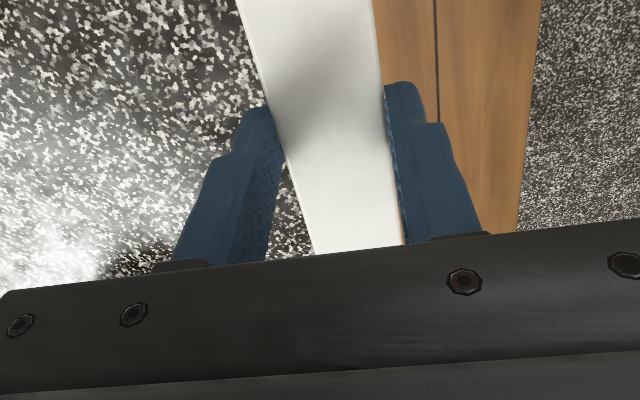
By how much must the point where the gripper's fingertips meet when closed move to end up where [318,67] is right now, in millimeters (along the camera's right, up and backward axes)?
(-5, 13, 19)

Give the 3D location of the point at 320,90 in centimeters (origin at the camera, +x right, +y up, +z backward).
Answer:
(0.0, 3.5, -13.6)

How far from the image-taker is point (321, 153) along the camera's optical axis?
0.495ft

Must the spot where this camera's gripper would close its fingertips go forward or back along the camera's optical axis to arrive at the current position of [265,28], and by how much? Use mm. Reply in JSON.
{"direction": "back", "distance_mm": 26}

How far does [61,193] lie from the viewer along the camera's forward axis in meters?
0.49

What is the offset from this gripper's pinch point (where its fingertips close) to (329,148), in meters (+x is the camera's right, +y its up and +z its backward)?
(-0.001, -0.010, 0.001)

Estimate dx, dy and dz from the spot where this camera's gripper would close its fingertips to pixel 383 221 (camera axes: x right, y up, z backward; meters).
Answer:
(0.021, -0.037, -0.020)

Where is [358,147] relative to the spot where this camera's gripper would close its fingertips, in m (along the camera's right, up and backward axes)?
(0.009, -0.010, 0.001)

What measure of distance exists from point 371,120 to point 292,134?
2.7 cm

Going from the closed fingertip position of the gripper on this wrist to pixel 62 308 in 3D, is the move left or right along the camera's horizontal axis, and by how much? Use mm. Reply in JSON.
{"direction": "left", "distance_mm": 47}

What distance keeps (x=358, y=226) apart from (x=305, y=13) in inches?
3.32

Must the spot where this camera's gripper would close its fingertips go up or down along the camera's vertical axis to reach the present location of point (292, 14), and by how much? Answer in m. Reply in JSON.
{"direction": "up", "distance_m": 0.025}

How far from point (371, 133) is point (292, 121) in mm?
27

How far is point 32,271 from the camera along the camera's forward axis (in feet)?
1.90

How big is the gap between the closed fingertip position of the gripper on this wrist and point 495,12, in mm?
250

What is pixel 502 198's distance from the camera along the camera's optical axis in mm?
444

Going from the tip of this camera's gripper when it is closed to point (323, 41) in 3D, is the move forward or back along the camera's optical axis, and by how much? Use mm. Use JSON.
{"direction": "back", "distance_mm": 24}

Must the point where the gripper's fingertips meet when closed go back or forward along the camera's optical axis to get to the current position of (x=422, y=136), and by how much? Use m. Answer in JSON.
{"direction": "back", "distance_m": 0.039}

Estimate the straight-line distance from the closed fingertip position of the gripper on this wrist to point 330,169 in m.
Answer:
0.02

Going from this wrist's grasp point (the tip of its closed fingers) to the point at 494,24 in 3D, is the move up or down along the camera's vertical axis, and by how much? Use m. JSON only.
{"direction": "up", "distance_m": 0.109}
